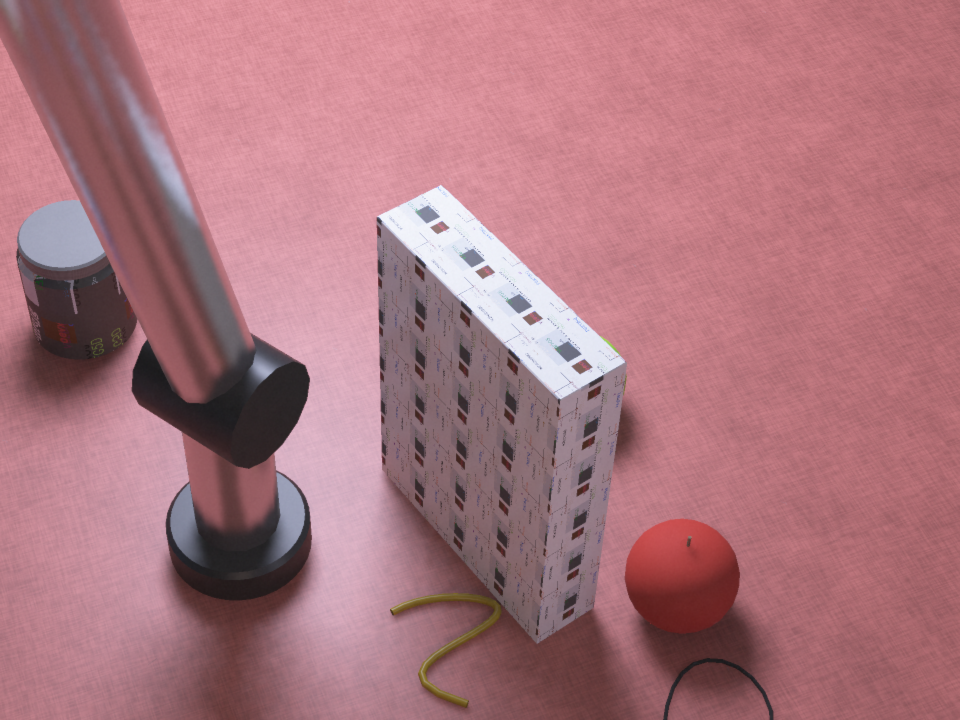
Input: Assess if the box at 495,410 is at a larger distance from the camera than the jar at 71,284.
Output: No
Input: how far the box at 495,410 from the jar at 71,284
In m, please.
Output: 0.41 m
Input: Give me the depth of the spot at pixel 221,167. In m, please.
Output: 1.66 m
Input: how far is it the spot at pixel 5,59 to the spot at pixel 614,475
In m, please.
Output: 0.75 m
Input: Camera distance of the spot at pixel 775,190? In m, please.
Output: 1.66 m
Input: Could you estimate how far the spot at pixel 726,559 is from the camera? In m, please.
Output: 1.30 m
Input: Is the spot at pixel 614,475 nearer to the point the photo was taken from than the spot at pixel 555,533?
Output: No
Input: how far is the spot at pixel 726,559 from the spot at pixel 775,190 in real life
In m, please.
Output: 0.48 m
